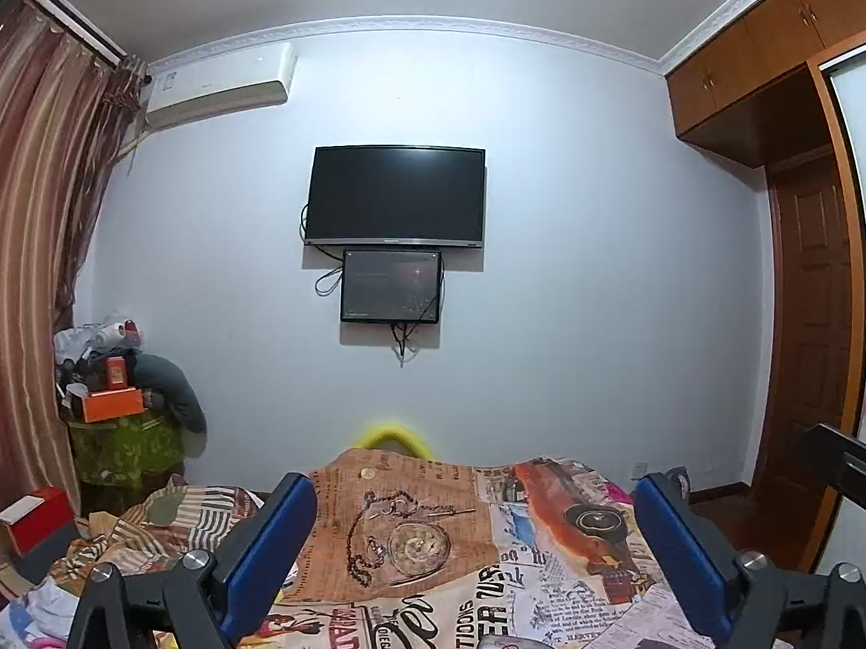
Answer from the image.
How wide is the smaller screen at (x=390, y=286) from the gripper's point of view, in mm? About 399 mm
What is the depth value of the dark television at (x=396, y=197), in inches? About 56.8 in
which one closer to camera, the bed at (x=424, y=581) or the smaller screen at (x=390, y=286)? The bed
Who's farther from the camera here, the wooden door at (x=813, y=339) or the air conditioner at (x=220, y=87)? The wooden door
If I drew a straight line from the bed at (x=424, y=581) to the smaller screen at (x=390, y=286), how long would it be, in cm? About 112.8 cm
